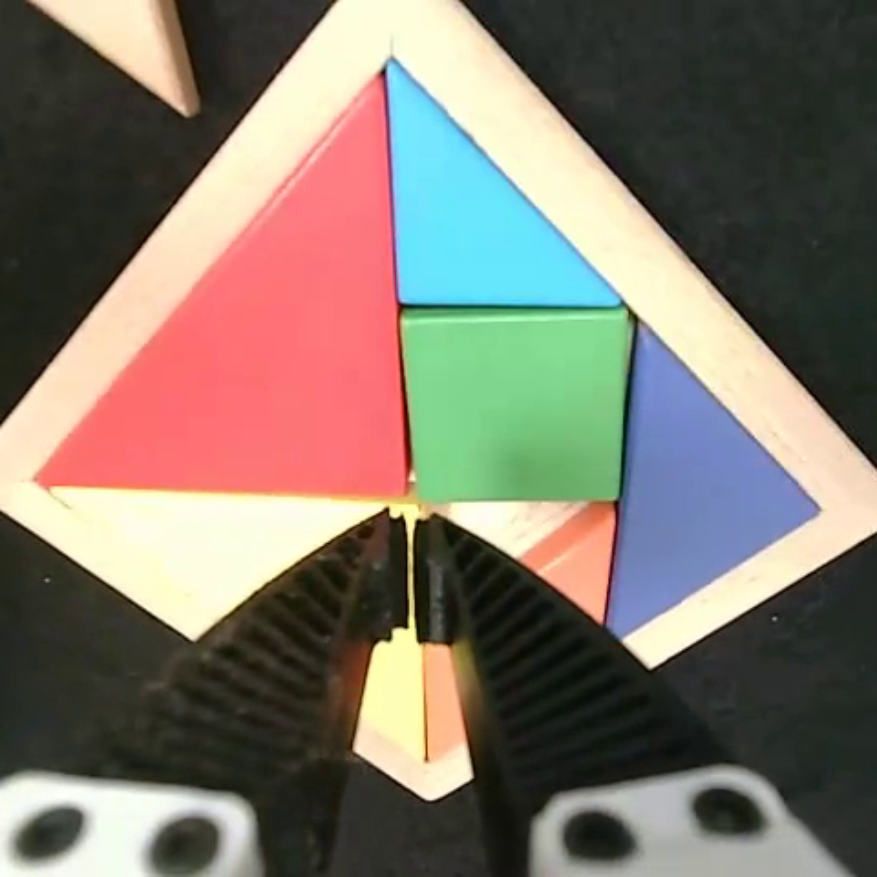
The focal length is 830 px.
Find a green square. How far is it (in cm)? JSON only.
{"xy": [516, 391], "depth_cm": 14.0}
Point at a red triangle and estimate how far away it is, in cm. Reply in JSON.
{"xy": [264, 391], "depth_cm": 14.3}
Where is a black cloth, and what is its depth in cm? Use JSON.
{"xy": [848, 156], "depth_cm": 12.6}
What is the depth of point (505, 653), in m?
0.10
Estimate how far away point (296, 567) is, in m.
0.11
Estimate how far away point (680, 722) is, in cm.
8.9
